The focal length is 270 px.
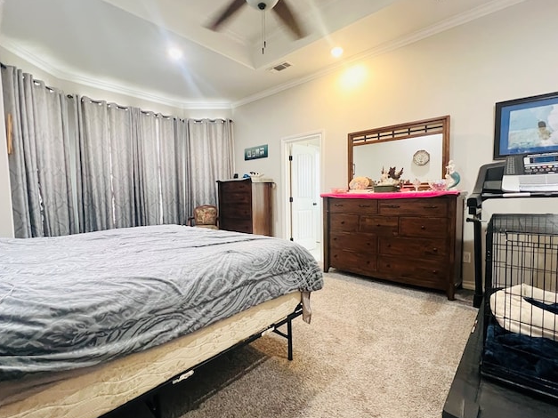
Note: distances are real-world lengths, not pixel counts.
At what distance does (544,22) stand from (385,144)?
5.47 feet

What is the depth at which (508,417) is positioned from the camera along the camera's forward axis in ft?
3.59

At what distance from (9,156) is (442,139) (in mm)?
4833

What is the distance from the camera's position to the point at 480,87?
2.76 meters

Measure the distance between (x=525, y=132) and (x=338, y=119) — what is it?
205 centimetres

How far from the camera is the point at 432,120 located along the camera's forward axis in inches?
119

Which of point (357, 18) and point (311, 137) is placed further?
point (311, 137)

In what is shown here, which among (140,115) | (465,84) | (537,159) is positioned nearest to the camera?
(537,159)

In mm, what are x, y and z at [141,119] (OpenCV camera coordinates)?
(-2346, -1517, 4586)

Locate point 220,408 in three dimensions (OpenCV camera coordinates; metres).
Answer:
(-0.29, 0.98, 1.31)

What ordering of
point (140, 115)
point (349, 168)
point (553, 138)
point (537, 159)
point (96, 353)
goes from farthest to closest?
point (140, 115), point (349, 168), point (553, 138), point (537, 159), point (96, 353)

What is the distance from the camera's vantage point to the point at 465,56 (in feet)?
9.29

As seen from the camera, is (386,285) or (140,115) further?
(140,115)

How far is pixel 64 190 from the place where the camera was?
3.66 meters

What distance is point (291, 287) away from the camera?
5.15 feet

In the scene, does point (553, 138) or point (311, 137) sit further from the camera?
point (311, 137)

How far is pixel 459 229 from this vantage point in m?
2.73

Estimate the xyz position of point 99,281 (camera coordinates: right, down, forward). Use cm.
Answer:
(-68, 28, 101)

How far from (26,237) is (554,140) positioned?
5.48m

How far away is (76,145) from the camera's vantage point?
3.90 metres

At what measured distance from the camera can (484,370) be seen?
4.36 ft

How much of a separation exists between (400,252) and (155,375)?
8.48 feet

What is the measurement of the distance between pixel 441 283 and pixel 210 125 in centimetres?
458
